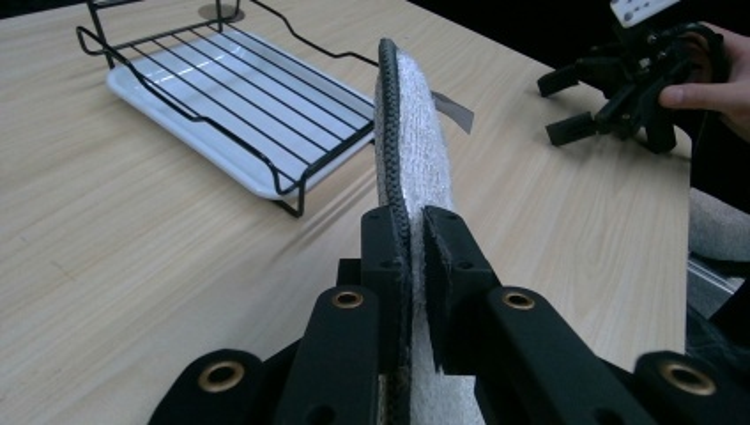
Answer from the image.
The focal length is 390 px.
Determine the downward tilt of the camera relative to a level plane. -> 48°
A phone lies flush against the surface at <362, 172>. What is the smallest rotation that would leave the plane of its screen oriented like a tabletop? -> 0°
